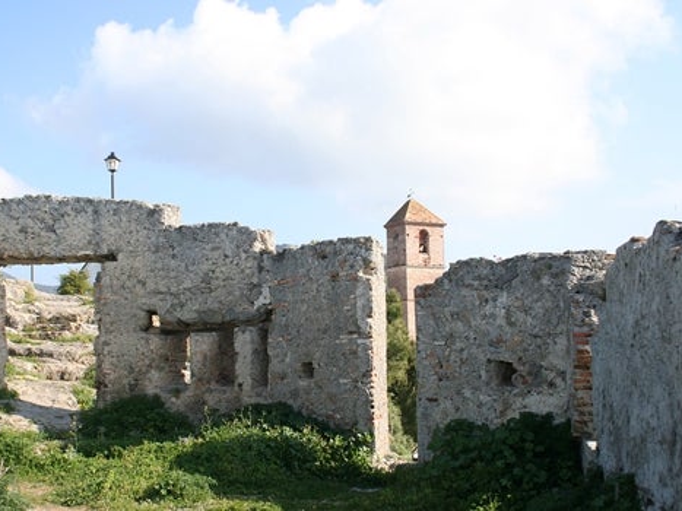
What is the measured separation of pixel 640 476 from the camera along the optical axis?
22.3ft

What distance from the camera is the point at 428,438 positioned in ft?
37.3

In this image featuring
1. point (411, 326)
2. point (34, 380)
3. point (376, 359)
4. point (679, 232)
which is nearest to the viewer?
point (679, 232)

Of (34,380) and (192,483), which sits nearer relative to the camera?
(192,483)

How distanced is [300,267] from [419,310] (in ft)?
10.8

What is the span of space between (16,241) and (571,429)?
10.3 metres

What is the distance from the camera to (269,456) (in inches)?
474

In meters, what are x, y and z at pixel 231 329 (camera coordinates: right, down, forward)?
(-1.83, 1.23, 15.62)

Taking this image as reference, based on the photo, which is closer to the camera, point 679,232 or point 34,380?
point 679,232

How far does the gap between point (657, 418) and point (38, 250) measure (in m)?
11.9

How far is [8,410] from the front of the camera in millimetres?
14770

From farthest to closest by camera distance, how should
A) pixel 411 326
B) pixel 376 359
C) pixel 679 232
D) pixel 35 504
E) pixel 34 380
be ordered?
pixel 411 326 → pixel 34 380 → pixel 376 359 → pixel 35 504 → pixel 679 232

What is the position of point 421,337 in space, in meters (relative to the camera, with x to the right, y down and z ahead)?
(0.98, 1.01, 11.54)

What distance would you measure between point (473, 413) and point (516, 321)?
3.94ft

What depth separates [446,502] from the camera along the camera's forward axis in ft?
28.5

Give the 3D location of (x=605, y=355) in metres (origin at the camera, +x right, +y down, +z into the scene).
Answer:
(2.30, 0.87, 8.27)

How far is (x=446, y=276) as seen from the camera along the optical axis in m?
11.5

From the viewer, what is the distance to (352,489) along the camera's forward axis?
11438 millimetres

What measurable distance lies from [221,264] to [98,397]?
10.4 ft

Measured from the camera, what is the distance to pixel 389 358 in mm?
32225

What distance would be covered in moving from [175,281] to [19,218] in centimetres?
293

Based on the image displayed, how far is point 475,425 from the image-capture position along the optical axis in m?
9.86

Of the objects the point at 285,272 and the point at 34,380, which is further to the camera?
the point at 34,380
